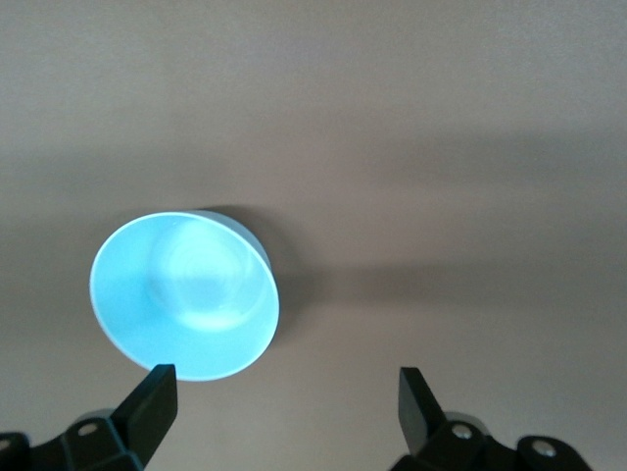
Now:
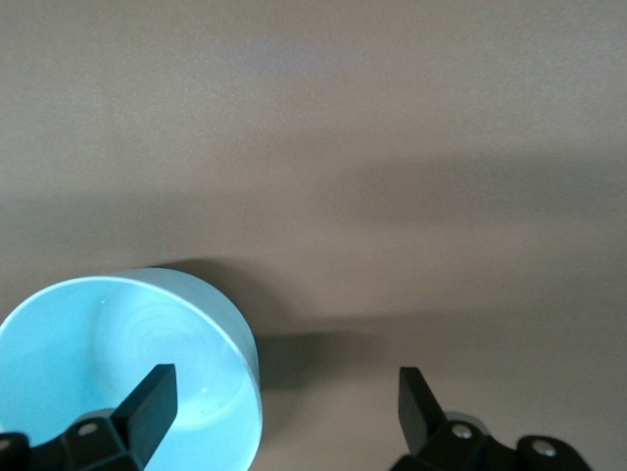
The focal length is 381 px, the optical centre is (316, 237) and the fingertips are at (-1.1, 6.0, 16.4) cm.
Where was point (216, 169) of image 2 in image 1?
[250, 137]
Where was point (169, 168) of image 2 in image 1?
[214, 134]
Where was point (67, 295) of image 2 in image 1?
[143, 227]
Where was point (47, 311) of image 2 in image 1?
[125, 241]
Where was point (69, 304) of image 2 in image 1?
[141, 234]
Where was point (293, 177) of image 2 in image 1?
[310, 146]
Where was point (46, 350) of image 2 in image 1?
[121, 272]
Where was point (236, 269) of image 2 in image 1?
[261, 215]
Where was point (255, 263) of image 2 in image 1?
[275, 210]
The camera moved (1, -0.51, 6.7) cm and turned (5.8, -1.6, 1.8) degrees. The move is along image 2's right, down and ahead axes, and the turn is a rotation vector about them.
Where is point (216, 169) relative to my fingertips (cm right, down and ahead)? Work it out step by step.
In image 1: (250, 137)
Lens distortion: small
Corrected for the turn = (250, 137) rotated by (-5.8, 1.6, -1.8) degrees = (260, 180)
Disparity in x = 260 - 216 = 44 px
Pixels from centre = 260 - 316 = -56 px
Depth = (focal length * move right - pixels from centre * move ahead) / disparity = (381 * 1 - (-56) * 6.7) / 44 = (381 - (-375.2)) / 44 = 756.2 / 44 = 17.2 cm
Right of the camera = (x - centre x) * depth / focal length = (216 - 316) * 17.2 / 381 = -4.5 cm
Down from the camera = (y - centre y) * depth / focal length = (169 - 237) * 17.2 / 381 = -3.1 cm
Offset = (right, down, depth) - fingertips = (-4.5, -3.1, 17.2) - (-1.1, 6.0, 16.4) = (-3.4, -9.1, 0.8) cm
Between the fingers? no
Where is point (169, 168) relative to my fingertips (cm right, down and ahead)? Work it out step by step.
In image 1: (214, 134)
Lens distortion: small
Corrected for the turn = (214, 134) rotated by (-5.8, 1.6, -1.8) degrees = (225, 178)
Disparity in x = 225 - 169 = 56 px
Pixels from centre = 225 - 316 = -91 px
Depth = (focal length * move right - pixels from centre * move ahead) / disparity = (381 * 1 - (-91) * 6.7) / 56 = (381 - (-609.7)) / 56 = 990.7 / 56 = 17.7 cm
Right of the camera = (x - centre x) * depth / focal length = (169 - 316) * 17.7 / 381 = -6.8 cm
Down from the camera = (y - centre y) * depth / focal length = (168 - 237) * 17.7 / 381 = -3.2 cm
Offset = (right, down, depth) - fingertips = (-6.8, -3.2, 17.7) - (-1.1, 6.0, 16.4) = (-5.7, -9.2, 1.3) cm
Between the fingers? no
